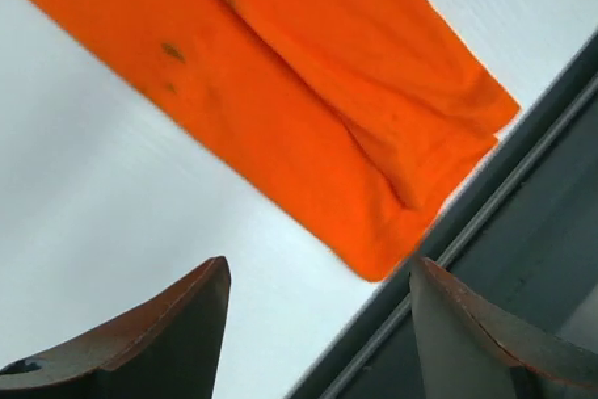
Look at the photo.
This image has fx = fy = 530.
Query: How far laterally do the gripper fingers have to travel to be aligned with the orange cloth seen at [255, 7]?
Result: 34 mm left
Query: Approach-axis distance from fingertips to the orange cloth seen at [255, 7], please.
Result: 201 mm
